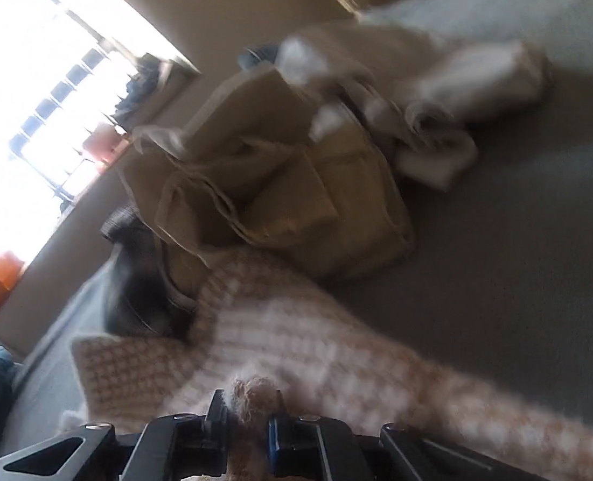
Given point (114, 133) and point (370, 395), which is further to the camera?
point (114, 133)

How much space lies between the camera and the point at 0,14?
157.4 cm

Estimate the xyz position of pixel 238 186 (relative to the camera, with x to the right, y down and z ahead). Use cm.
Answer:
(-3.8, -3.6, 26.8)

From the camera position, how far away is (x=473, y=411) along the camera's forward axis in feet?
0.459

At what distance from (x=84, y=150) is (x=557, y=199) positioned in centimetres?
195.7

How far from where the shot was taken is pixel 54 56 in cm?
176.9

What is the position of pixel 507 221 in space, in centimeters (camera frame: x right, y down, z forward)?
(12.4, -1.5, 21.6)

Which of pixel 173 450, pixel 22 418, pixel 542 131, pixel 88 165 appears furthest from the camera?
pixel 88 165

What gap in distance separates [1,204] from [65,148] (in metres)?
0.483

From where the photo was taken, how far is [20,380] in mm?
744

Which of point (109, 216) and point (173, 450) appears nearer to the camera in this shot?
point (173, 450)

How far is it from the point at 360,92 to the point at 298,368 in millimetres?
222

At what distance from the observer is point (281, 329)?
0.233 metres

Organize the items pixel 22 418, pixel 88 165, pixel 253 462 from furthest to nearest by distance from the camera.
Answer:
pixel 88 165 > pixel 22 418 > pixel 253 462

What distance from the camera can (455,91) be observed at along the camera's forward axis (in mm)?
257

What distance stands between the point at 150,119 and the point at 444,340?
1567 mm

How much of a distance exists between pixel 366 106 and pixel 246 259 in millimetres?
151

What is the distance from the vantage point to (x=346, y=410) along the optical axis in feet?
0.551

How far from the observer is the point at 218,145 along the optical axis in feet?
0.850

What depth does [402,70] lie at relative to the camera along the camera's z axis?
0.350 metres

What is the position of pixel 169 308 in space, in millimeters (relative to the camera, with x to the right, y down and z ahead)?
(-109, 57, 334)

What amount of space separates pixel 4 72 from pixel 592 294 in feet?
8.176

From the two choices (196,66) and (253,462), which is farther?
(196,66)
